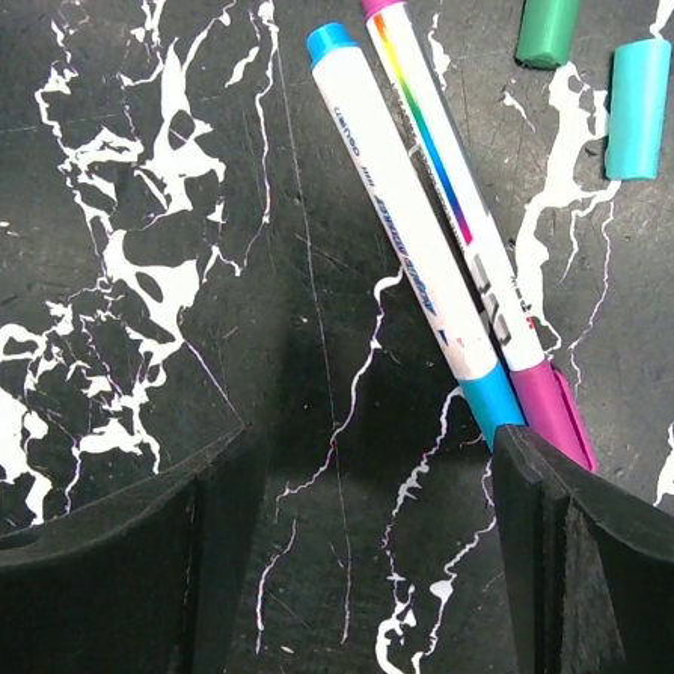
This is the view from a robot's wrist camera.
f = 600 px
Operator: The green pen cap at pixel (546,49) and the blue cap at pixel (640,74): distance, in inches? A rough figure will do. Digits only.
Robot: 1
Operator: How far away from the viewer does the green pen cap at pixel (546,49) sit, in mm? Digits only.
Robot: 134
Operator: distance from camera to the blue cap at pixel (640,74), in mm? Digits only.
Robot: 135
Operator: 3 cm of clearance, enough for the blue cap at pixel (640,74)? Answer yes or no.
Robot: yes
